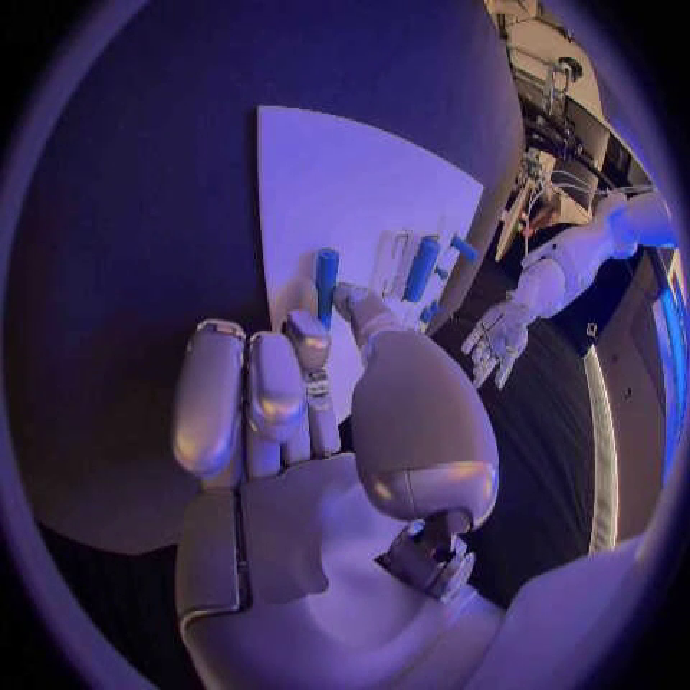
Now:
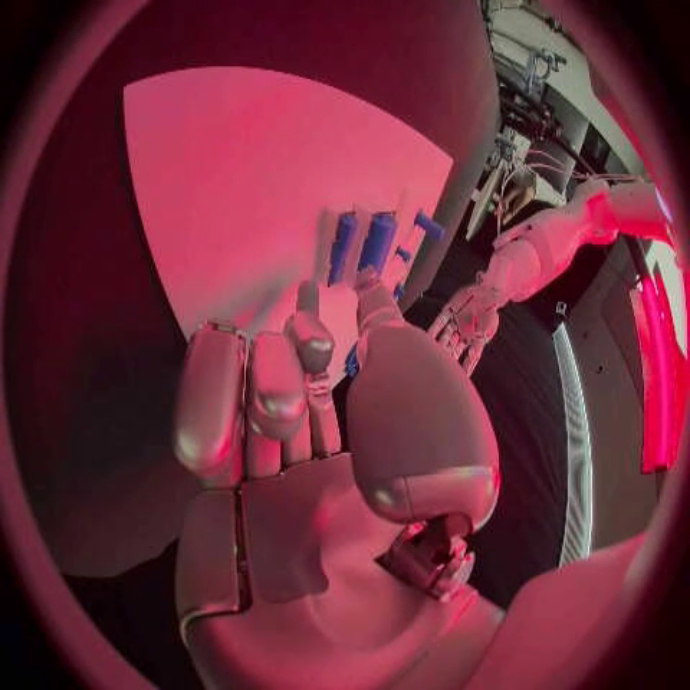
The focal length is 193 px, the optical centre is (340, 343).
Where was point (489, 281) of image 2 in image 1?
[518, 298]
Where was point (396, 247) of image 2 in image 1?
[435, 267]
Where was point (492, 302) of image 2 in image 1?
[521, 319]
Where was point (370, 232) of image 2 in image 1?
[418, 252]
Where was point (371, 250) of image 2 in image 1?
[418, 269]
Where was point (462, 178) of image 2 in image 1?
[492, 202]
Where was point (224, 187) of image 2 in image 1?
[318, 208]
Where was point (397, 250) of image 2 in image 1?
[436, 270]
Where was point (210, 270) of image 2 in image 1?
[299, 272]
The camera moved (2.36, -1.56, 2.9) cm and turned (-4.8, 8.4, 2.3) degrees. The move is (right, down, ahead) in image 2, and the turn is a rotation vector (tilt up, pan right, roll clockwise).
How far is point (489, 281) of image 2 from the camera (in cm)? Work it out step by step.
In image 1: (518, 298)
Lens distortion: too large to triangulate
Depth by eye ~ 30.9 cm
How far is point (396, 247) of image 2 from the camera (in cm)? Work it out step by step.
In image 1: (435, 267)
Lens distortion: too large to triangulate
Depth by eye ~ 24.6 cm
